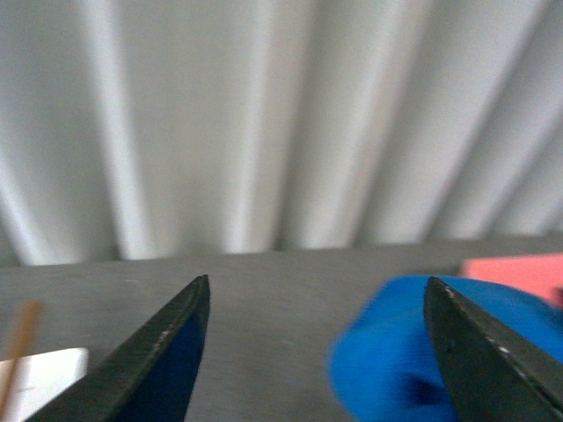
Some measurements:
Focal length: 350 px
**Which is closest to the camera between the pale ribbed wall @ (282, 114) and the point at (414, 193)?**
pale ribbed wall @ (282, 114)

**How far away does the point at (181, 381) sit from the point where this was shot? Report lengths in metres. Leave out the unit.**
0.081

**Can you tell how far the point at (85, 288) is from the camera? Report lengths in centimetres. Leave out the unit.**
51.0

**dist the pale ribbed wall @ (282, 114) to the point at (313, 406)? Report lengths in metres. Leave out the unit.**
0.370

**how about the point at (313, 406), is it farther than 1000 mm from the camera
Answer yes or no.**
No.

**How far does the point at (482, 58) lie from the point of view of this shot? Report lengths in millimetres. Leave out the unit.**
472

